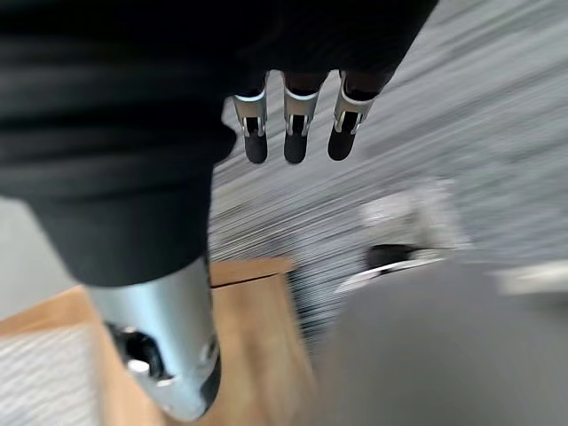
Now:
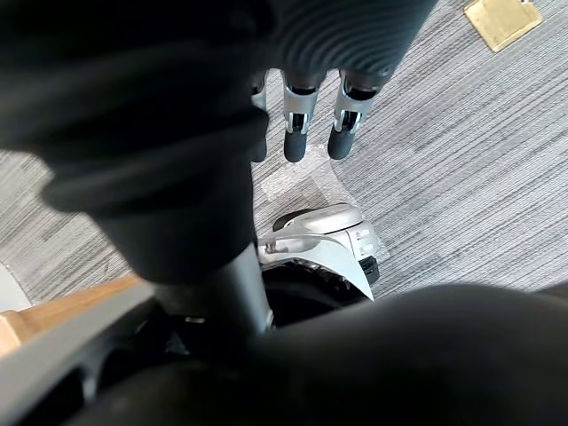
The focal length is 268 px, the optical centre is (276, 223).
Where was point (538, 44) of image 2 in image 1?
out of view
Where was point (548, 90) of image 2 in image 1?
out of view
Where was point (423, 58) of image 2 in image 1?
out of view
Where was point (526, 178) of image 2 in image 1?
out of view
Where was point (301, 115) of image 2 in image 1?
on the gripper
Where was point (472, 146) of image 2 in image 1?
out of view
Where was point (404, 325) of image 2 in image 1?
on the gripper
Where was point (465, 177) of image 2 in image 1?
out of view
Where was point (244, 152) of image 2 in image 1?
on the gripper
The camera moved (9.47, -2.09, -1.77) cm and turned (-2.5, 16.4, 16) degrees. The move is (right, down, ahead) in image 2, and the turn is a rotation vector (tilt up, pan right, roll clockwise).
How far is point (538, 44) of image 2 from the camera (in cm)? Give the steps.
Same point in image 1: out of view, so can't triangulate
Estimated depth ≈ 49.8 cm
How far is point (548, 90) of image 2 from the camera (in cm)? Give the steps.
Same point in image 1: out of view, so can't triangulate
Estimated depth ≈ 50.5 cm
